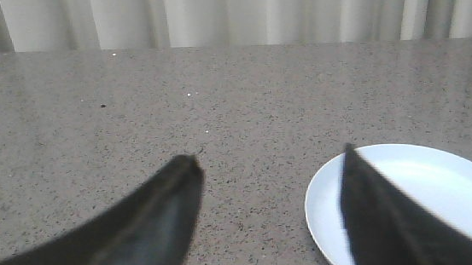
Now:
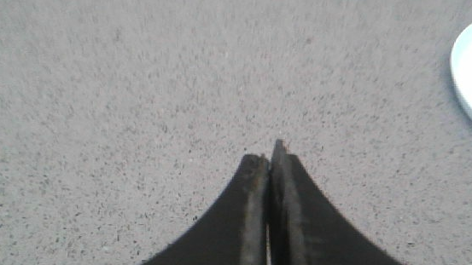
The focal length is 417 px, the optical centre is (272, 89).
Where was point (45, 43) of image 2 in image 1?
[143, 152]
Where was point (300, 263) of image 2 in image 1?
on the gripper
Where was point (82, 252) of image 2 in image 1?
out of view
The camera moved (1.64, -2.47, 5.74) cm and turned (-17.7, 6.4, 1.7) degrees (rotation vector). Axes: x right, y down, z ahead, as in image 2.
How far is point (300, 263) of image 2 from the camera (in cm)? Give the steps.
Match in image 1: it moves with the camera, so can't triangulate
Depth: about 7.1 cm
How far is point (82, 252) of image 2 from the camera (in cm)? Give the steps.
Match in image 1: out of view, so can't triangulate
Depth: about 25.5 cm
